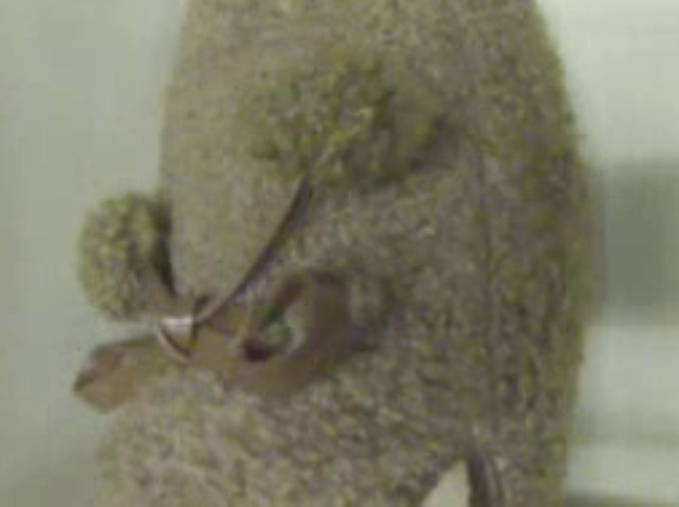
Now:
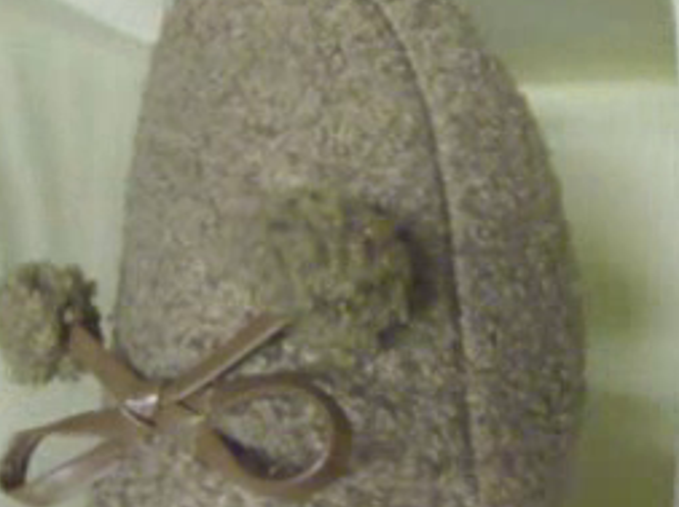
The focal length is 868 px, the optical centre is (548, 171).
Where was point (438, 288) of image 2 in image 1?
moved
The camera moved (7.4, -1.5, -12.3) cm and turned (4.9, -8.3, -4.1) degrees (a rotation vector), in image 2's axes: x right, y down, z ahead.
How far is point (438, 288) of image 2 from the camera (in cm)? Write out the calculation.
In image 1: it moved, so can't triangulate
Estimated depth ~ 12.2 cm
